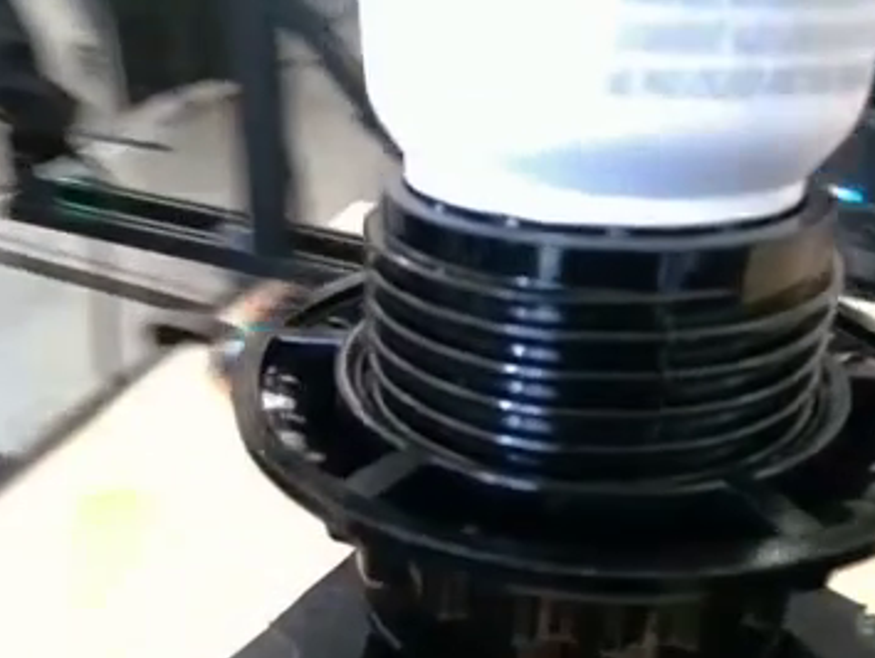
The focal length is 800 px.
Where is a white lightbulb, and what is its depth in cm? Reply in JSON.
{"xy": [596, 100], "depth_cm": 5.4}
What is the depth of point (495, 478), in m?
0.063
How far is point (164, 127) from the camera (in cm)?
307.9
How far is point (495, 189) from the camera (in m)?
0.060
